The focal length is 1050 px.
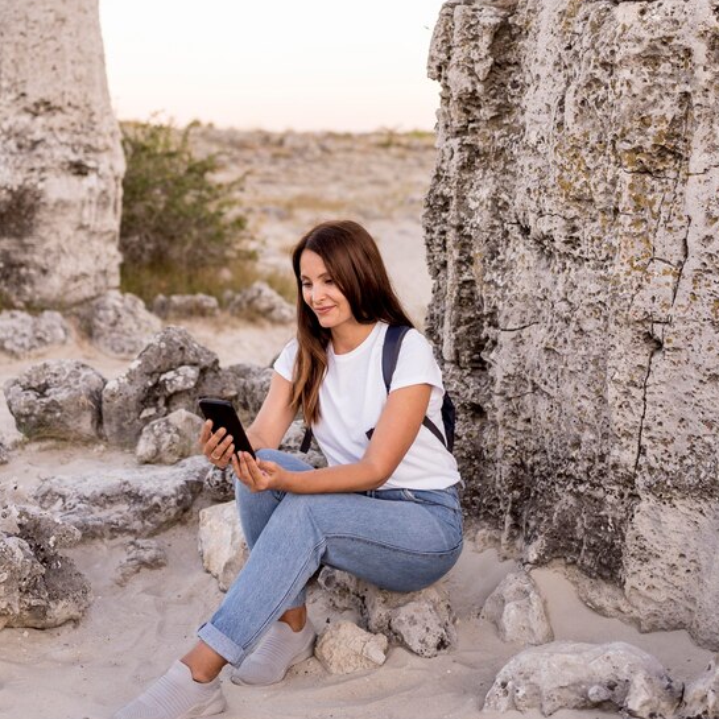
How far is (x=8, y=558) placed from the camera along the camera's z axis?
143 inches

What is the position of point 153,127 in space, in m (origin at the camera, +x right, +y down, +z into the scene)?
(-2.25, -2.54, 11.52)

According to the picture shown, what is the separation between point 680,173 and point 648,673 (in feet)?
4.90

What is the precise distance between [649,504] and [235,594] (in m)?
1.35

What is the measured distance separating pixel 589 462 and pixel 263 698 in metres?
1.32

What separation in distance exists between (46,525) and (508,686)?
6.02 ft

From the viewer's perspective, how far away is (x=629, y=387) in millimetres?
3356

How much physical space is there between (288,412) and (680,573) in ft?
4.65

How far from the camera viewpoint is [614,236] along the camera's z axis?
337 centimetres

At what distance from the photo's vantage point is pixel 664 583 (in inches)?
134

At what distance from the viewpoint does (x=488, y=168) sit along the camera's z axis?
4.05m

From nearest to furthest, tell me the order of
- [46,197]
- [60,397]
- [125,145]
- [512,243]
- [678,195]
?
[678,195] < [512,243] < [60,397] < [46,197] < [125,145]

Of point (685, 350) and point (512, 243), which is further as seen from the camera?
point (512, 243)

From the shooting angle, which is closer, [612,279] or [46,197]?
[612,279]

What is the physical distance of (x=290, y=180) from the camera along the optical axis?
21.4m

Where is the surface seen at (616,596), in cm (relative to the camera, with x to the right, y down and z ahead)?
(86, 80, 351)

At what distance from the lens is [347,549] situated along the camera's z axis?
10.6 feet

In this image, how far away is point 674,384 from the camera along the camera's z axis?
329 centimetres

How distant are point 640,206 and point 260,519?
1586 millimetres

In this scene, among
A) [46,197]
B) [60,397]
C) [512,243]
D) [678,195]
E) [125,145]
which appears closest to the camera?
[678,195]

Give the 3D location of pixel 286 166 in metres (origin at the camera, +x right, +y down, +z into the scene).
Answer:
(-1.56, -4.13, 22.57)

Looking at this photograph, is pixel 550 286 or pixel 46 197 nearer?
pixel 550 286

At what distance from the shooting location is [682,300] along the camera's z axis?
10.6ft
